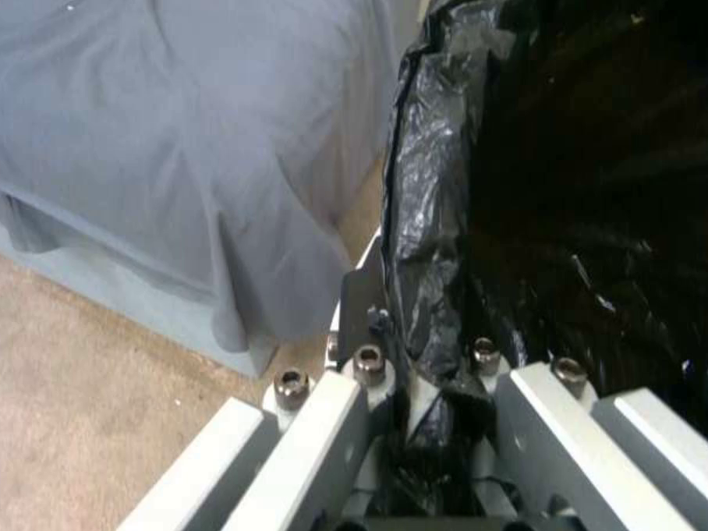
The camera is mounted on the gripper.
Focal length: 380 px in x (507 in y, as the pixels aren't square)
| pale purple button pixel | not in this picture |
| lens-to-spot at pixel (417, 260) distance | 10.2 cm |
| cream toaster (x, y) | not in view |
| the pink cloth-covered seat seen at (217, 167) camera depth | no pink cloth-covered seat in this image |
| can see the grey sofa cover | yes |
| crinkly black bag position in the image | (437, 242) |
